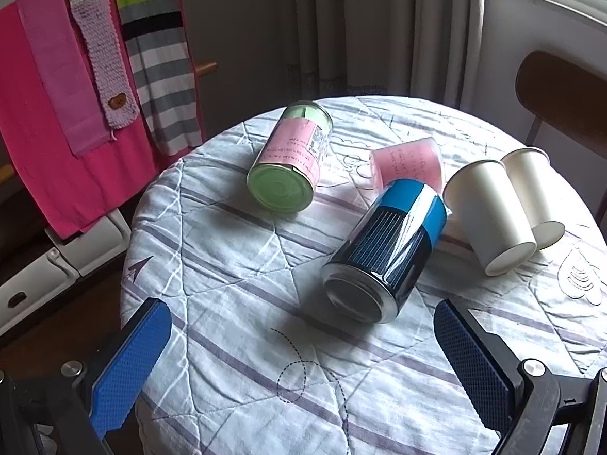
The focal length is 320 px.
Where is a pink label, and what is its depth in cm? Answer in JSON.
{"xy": [292, 156], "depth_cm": 29.0}
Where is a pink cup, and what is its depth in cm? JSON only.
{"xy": [405, 163], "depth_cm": 28.8}
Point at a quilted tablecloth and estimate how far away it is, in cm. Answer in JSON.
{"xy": [307, 410], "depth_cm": 18.2}
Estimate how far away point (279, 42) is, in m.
1.260
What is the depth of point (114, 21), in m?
0.694
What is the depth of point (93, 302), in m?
1.057
